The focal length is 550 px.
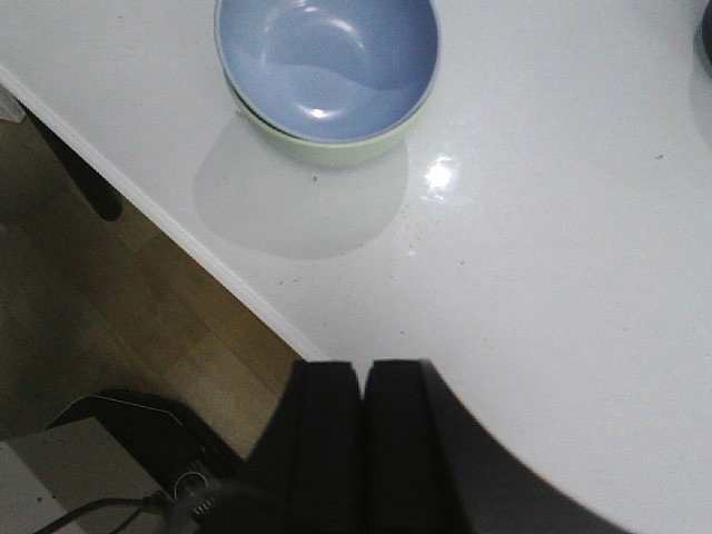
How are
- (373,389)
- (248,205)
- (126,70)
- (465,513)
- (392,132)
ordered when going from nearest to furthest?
(465,513), (373,389), (392,132), (248,205), (126,70)

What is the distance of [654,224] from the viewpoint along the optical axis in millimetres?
369

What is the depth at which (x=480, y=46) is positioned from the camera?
0.427 meters

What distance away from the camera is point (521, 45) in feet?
1.409

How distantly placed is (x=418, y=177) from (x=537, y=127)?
0.324ft

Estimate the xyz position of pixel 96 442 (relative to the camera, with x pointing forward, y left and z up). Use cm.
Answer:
(81.0, 37.5, -27.6)

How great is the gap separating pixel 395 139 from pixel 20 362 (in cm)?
106.7

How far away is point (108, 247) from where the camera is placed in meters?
1.204

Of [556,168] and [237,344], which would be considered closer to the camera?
[556,168]

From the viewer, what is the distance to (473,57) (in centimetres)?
42.3

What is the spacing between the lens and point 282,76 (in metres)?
0.378

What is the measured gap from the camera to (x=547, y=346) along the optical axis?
33.3 centimetres

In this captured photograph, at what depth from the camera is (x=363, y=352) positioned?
0.327 m

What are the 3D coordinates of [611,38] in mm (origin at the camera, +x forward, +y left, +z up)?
(436, -204, 170)

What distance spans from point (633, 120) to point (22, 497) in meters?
0.692

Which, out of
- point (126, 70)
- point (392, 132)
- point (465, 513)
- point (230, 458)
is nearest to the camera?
point (465, 513)

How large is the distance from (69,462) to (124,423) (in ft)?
0.750

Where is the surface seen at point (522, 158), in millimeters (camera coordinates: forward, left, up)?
(386, -119, 67)

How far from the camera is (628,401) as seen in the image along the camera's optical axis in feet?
1.055

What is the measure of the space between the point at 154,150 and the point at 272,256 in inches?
4.50

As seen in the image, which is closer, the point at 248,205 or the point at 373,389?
the point at 373,389

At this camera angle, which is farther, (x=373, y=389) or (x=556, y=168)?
(x=556, y=168)

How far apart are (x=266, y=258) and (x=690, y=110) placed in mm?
330
